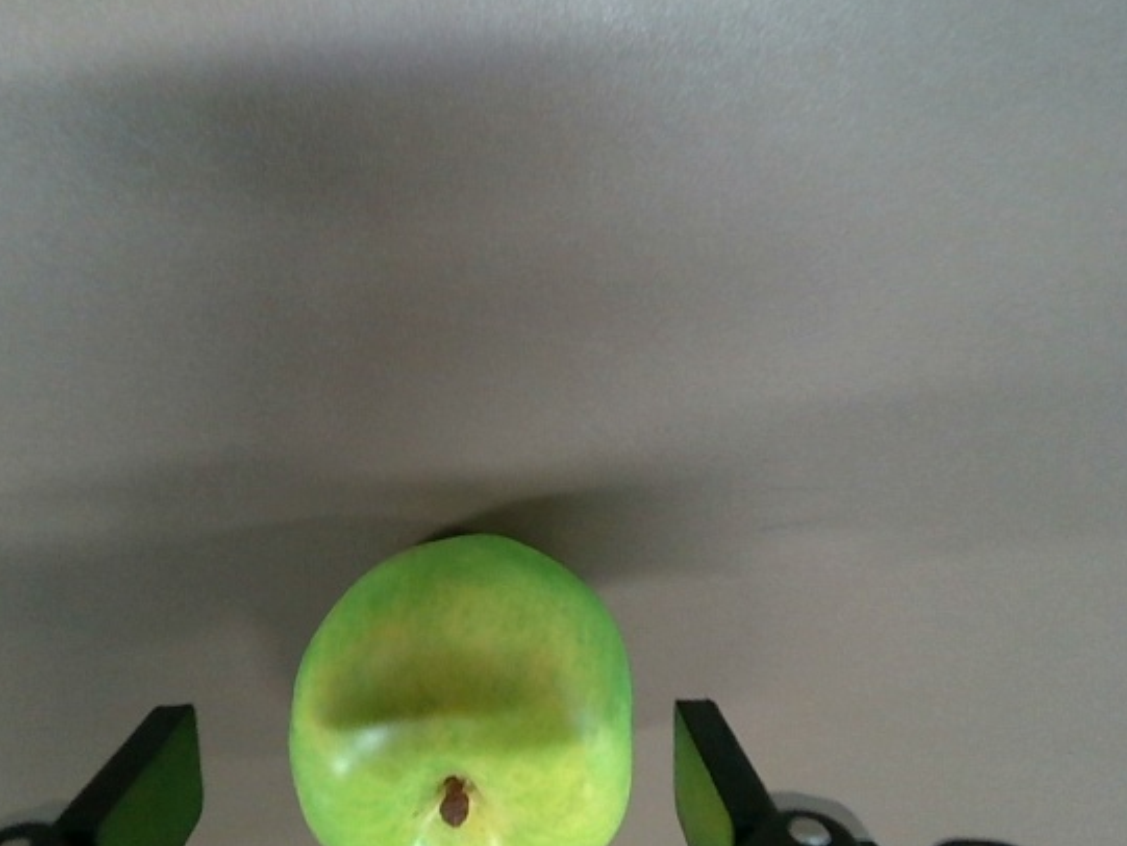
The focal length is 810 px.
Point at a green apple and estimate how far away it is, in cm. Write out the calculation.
Location: (465, 724)
Edges: (292, 724), (630, 724)
Apparent span = 630 - 292 = 338 px
Real span: about 7.4 cm
Depth = focal length * real span / apparent span = 810 * 7.4 / 338 = 17.7 cm
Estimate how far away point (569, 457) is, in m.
0.205
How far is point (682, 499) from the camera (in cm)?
20.9
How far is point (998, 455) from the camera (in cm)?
20.2
